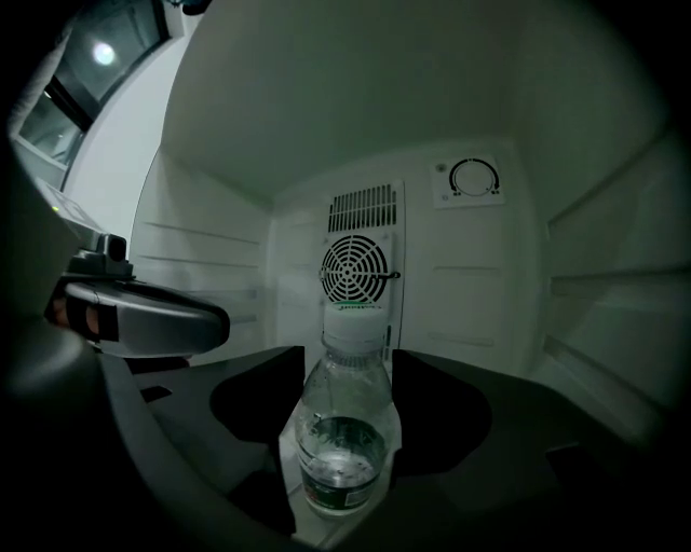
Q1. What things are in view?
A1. A clear plastic bottle with a white cap, black gripper jaws, a fan grille, a vent, a dial, ridged white walls, a grey device and a window.

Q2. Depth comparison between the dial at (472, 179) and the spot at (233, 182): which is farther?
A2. the spot at (233, 182)

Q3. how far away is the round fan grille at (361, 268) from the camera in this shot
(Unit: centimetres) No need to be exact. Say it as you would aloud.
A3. fifteen centimetres

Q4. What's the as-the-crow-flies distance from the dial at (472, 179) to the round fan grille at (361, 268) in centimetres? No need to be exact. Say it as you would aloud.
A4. thirteen centimetres

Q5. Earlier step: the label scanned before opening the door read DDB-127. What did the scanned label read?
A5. It read DDB-127.

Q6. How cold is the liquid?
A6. Can't tell from the photo.

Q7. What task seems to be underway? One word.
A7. Refrigerating

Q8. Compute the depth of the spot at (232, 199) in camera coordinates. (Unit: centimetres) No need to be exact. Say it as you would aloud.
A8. twenty centimetres

